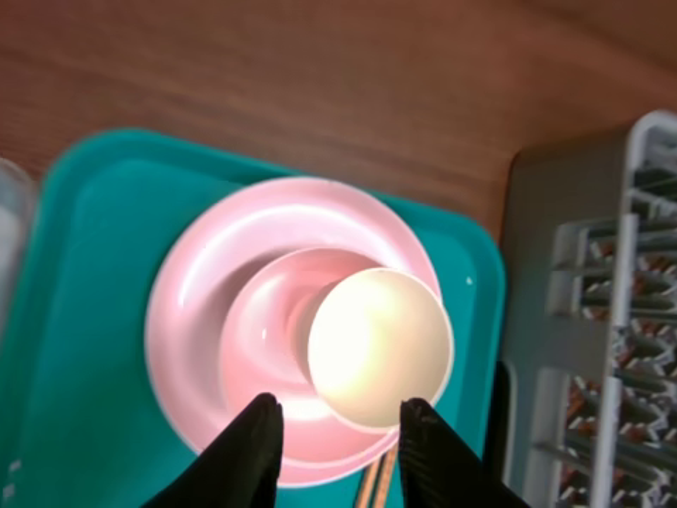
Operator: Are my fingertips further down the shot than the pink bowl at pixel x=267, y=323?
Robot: yes
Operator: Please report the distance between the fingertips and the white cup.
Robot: 0.215 m
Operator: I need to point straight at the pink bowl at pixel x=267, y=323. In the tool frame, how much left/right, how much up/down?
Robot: left: 0.046 m and down: 0.089 m
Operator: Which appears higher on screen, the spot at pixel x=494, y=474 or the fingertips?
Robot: the fingertips
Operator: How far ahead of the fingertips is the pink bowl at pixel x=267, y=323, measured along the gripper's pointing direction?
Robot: 0.163 m
